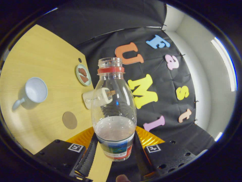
At what distance from the camera does the small plate located at <83, 74> appear? (in centimeters) Digits only.

62.2

At what distance from the camera does the round brown coaster located at <70, 120> appear? (in centimeters) Digits only.

32.1

At what distance from the camera does the point at <147, 89> appear? (in centimeters) Digits only.

84.3

At what distance from the camera does the point at <154, 120> appear? (in centimeters) Digits only.

84.1

At what distance from the camera does the point at <96, 102> appear? (in centimeters) Digits only.

9.1

At what distance from the camera does the point at <91, 65> appear? (in centimeters) Digits only.

80.8

Find the real distance, not the image one, between the round brown coaster located at <70, 120> and the small plate located at <83, 74>. (in centimeters) Digits only.

44.3

